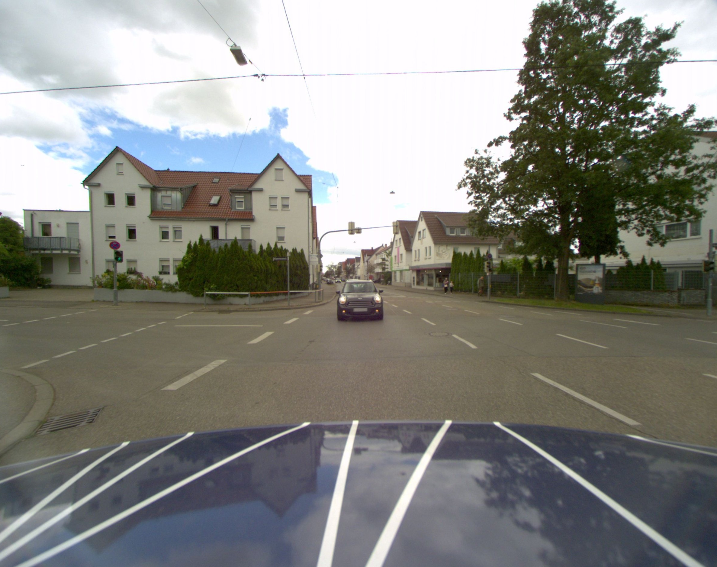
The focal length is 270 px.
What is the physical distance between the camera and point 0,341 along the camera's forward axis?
7115 millimetres

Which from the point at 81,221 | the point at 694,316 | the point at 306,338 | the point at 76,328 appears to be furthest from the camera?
the point at 81,221

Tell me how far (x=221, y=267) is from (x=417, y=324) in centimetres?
1088

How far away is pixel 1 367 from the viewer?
17.6 feet

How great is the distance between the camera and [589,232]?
15.6 meters

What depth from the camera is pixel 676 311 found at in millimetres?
16375

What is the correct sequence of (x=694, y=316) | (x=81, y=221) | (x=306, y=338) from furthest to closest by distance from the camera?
(x=81, y=221) → (x=694, y=316) → (x=306, y=338)

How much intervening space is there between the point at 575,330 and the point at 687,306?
17592mm

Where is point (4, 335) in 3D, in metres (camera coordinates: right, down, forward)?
(-10.11, 1.50, 7.76)

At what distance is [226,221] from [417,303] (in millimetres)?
18174

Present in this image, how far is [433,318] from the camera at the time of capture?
11.3 meters

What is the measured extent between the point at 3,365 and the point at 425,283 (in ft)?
125

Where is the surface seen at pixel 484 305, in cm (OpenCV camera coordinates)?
(823, 145, 1802)

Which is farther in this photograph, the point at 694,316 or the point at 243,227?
the point at 243,227

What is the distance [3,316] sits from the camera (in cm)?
1047

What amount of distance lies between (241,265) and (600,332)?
15664 millimetres

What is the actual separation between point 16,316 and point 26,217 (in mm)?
20409

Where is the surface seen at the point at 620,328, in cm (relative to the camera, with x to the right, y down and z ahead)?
(916, 159, 972)

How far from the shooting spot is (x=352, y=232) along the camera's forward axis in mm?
20299

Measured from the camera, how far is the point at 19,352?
6321 mm

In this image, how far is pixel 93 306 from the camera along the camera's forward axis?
13.4m

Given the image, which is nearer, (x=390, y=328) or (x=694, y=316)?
(x=390, y=328)

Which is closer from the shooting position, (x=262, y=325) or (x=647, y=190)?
(x=262, y=325)
